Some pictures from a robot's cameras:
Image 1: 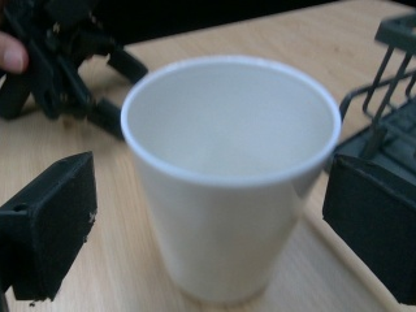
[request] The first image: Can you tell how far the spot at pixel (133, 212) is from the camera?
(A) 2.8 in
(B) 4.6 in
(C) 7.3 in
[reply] C
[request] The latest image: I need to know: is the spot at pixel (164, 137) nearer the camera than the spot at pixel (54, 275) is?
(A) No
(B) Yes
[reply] A
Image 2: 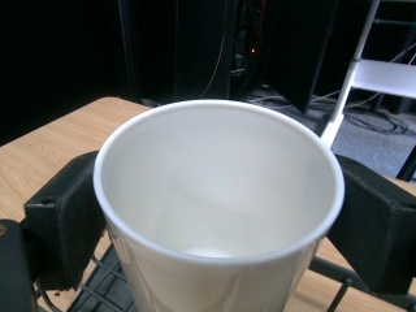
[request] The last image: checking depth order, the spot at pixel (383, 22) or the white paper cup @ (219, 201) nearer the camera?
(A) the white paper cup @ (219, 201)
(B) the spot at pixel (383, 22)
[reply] A
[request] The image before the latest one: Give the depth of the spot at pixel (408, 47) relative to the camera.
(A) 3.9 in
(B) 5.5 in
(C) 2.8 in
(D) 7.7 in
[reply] B
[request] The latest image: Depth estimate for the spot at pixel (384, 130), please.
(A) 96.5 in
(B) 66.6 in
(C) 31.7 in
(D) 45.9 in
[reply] B
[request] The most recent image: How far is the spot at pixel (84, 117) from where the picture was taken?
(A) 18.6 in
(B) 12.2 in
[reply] A
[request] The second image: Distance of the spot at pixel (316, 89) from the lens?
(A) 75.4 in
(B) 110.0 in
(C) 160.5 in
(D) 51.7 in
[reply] A
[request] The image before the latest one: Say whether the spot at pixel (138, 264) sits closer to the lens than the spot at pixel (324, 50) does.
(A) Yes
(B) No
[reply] A
